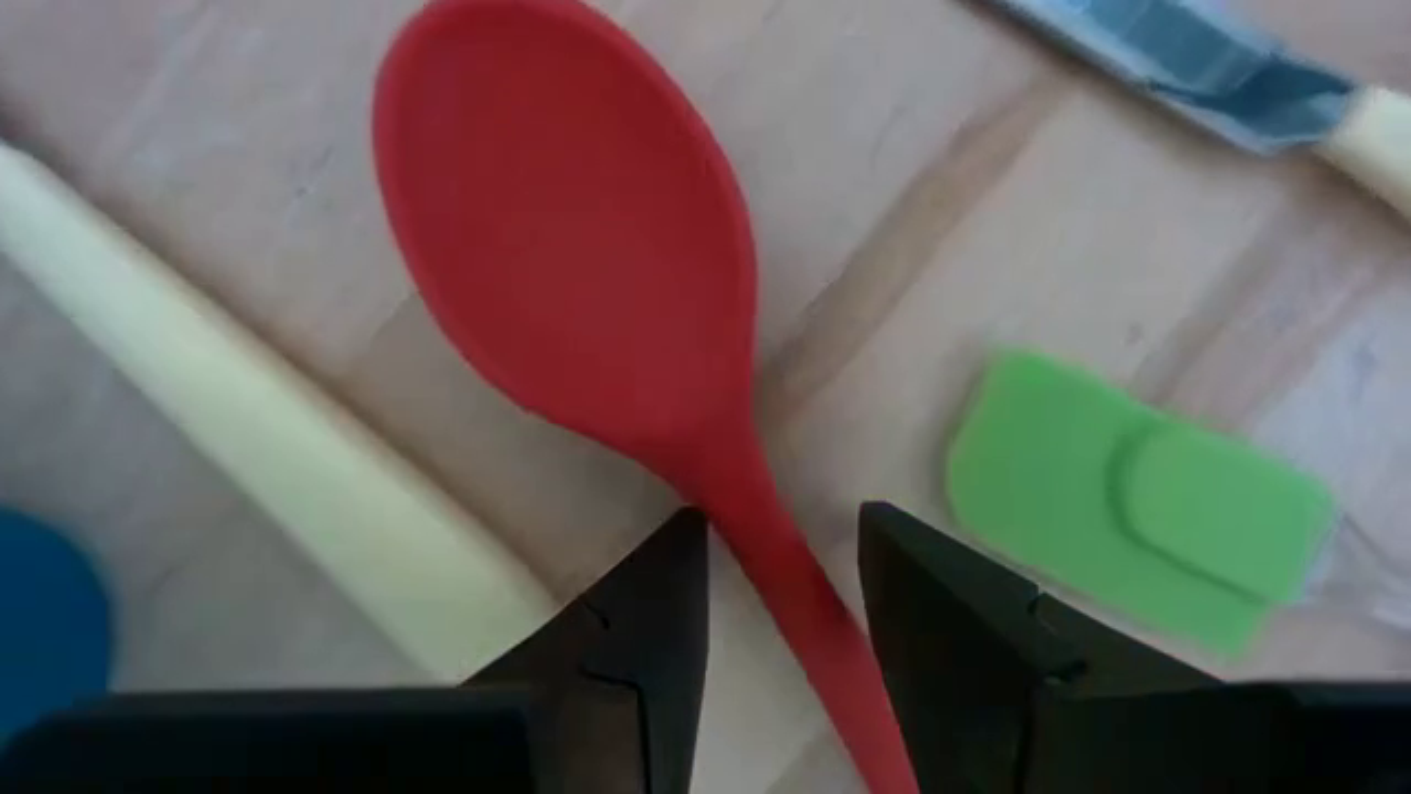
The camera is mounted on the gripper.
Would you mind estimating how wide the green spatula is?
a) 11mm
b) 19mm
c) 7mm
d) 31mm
d

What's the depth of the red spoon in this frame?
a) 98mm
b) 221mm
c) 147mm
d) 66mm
a

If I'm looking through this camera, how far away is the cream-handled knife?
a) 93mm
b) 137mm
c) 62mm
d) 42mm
a

